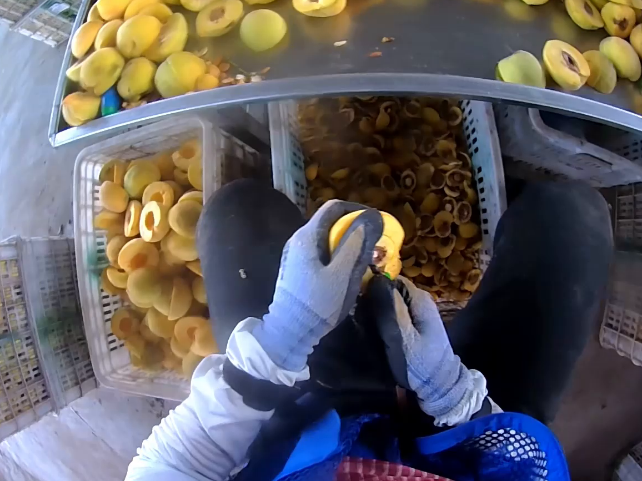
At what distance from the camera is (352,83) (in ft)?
1.04

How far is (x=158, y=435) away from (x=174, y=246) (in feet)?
1.15

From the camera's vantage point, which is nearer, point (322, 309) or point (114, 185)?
point (322, 309)

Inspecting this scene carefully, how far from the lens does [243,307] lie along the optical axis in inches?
15.89

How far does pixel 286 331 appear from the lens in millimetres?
249

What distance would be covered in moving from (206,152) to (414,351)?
458mm

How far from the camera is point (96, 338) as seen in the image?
1.977 feet

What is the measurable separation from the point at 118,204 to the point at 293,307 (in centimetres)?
53.4

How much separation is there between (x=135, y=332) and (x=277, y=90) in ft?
2.03

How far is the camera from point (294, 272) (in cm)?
25.8

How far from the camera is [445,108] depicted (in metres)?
0.58

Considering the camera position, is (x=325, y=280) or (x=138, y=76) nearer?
(x=325, y=280)

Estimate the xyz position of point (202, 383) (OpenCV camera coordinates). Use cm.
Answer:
(-10.2, 12.2, 26.2)

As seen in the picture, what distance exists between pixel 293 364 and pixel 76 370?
2.956 ft

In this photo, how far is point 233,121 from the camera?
57.0 cm

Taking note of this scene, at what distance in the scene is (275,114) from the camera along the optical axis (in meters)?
0.52

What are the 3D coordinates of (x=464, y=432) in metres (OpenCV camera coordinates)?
(0.123, 0.157, 0.234)

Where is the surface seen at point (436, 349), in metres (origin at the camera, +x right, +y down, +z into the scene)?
(0.095, 0.087, 0.256)

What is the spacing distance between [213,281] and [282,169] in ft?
0.67

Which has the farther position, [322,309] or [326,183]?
[326,183]

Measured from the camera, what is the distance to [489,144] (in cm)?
46.7

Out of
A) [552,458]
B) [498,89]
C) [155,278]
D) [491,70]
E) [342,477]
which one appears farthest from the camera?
[155,278]

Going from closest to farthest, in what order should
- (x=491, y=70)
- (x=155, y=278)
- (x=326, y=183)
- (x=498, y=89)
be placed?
(x=498, y=89)
(x=491, y=70)
(x=155, y=278)
(x=326, y=183)
